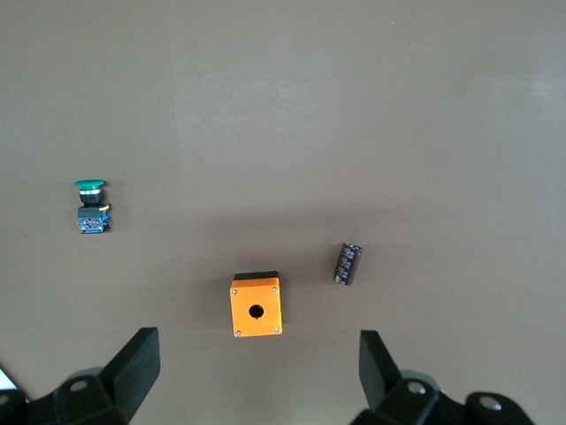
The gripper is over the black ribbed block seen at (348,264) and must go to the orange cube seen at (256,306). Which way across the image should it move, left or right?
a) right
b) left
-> b
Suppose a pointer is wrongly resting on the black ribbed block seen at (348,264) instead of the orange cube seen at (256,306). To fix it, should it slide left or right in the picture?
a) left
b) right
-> a
